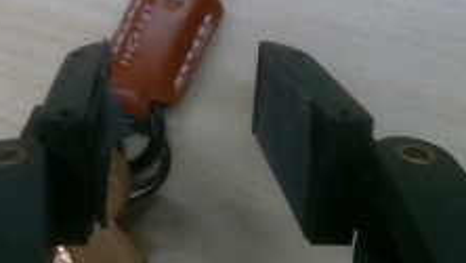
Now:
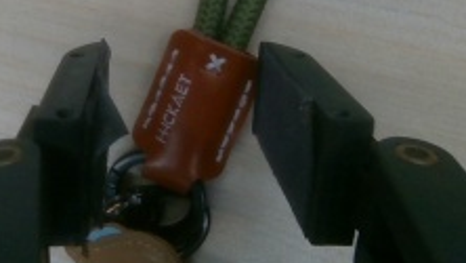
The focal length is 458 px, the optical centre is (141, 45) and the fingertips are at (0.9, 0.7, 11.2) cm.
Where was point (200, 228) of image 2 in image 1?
[160, 167]
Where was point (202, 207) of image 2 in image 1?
[160, 139]
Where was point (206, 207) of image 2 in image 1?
[164, 138]
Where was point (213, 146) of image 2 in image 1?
[172, 71]
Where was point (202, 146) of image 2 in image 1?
[162, 70]
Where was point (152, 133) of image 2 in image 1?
[118, 60]
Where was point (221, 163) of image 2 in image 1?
[180, 89]
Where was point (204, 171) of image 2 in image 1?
[163, 95]
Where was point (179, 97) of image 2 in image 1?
[143, 23]
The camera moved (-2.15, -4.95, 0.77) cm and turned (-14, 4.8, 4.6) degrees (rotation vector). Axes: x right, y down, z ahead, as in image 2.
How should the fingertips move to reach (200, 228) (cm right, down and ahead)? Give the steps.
Match in image 1: (160, 167)
Lens distortion: small
Without the rotation = (160, 167) rotated by (14, -4.8, -4.6) degrees = (126, 52)
Disparity in y = 52 − 228 = -176 px
Pixels from centre = 52 − 45 = 7 px
Depth = (focal length × move down − pixels from centre × move ahead) ÷ disparity = (458 × (-4.95) − 7 × 0.77) ÷ (-176) = (-2267.1 − 5.39) ÷ (-176) = -2272.49 ÷ (-176) = 12.9 cm
Right of the camera = (x − centre x) × depth ÷ focal length = (200 − 141) × 12.9 ÷ 458 = 1.7 cm
Down from the camera = (y − centre y) × depth ÷ focal length = (228 − 45) × 12.9 ÷ 458 = 5.2 cm
From the fingertips = (right, down, depth) − fingertips = (1.7, 5.2, 12.9) − (0.9, 0.7, 11.2) = (0.8, 4.5, 1.7) cm
Between the fingers? no
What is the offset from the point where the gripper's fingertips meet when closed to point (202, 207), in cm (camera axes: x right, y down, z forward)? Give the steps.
Match in image 1: (160, 139)
Lens distortion: small
Without the rotation = (160, 139) rotated by (14, -4.8, -4.6) degrees = (124, 26)
Disparity in y = 26 − 207 = -181 px
Pixels from centre = 26 − 45 = -19 px
Depth = (focal length × move down − pixels from centre × move ahead) ÷ disparity = (458 × (-4.95) − (-19) × 0.77) ÷ (-181) = (-2267.1 − (-14.63)) ÷ (-181) = -2252.47 ÷ (-181) = 12.4 cm
Right of the camera = (x − centre x) × depth ÷ focal length = (202 − 141) × 12.4 ÷ 458 = 1.7 cm
Down from the camera = (y − centre y) × depth ÷ focal length = (207 − 45) × 12.4 ÷ 458 = 4.4 cm
From the fingertips = (right, down, depth) − fingertips = (1.7, 4.4, 12.4) − (0.9, 0.7, 11.2) = (0.8, 3.7, 1.2) cm
Between the fingers? no
